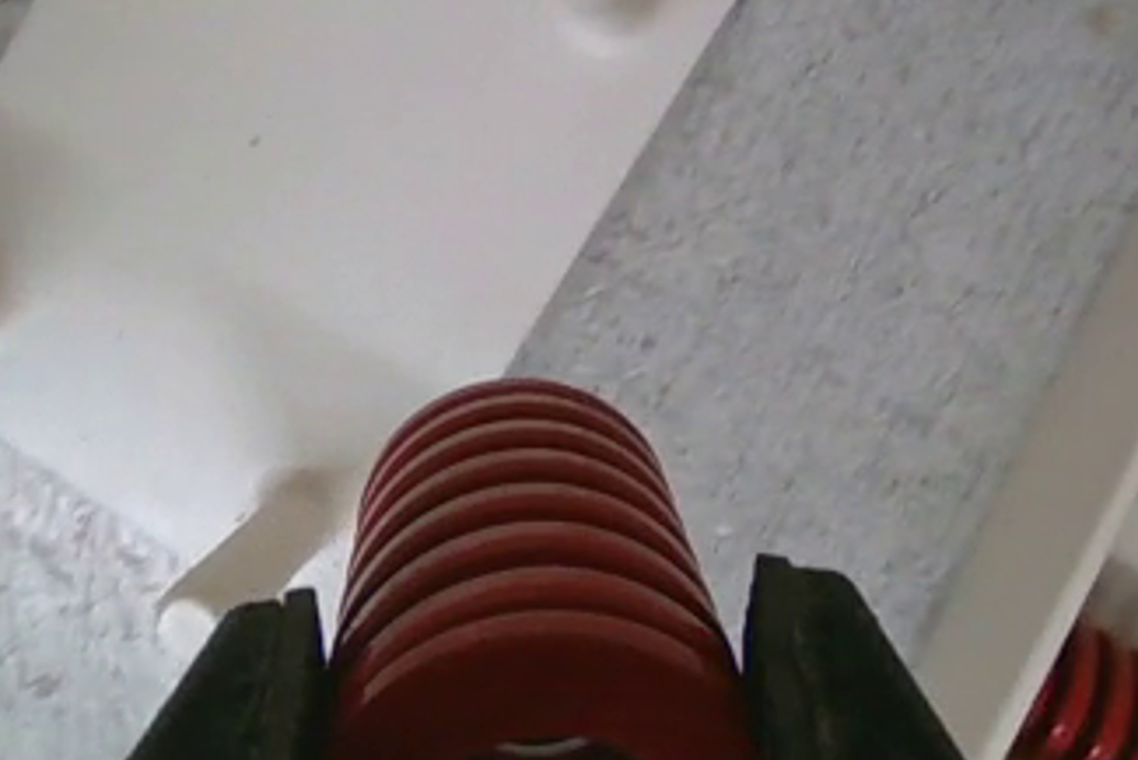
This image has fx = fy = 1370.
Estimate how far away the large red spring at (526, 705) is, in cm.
8.4
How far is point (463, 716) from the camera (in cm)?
8.2
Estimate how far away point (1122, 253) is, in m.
0.259
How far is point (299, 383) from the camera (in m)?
0.272
